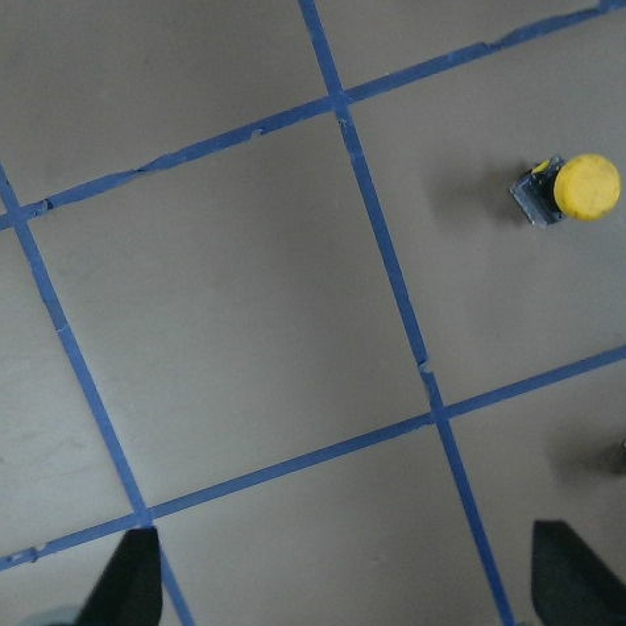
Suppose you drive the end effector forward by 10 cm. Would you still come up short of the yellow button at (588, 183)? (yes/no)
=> yes
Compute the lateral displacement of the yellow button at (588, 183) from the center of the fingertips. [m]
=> right by 0.155 m
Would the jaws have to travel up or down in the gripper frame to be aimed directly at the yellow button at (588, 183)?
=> up
